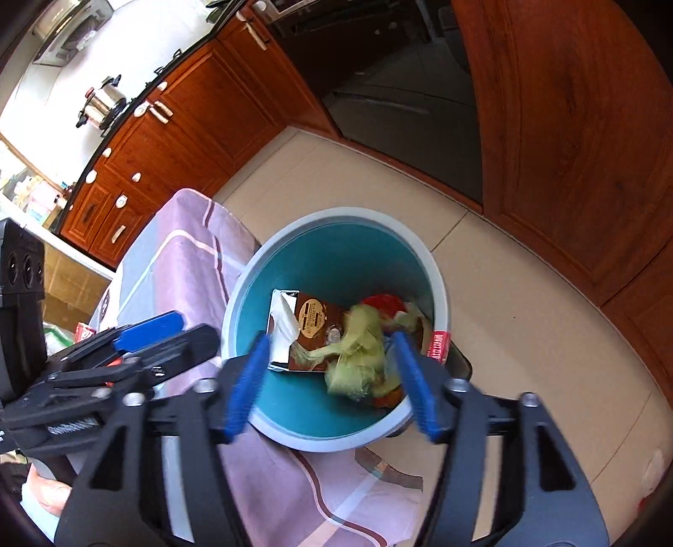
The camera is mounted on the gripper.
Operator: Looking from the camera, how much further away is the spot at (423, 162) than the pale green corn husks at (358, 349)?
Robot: Roughly 26.9 centimetres
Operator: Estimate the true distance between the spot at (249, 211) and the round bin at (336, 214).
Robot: Roughly 99.4 centimetres
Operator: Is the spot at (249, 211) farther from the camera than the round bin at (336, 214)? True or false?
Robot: True
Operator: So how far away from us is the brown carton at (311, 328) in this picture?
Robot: Roughly 33.5 centimetres
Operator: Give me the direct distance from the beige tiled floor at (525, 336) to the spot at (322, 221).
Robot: Roughly 52.7 centimetres
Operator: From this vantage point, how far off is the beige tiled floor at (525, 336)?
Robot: Roughly 45.7 centimetres
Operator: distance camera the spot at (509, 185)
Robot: Roughly 38.5 centimetres
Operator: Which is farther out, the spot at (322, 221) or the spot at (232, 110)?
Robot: The spot at (232, 110)
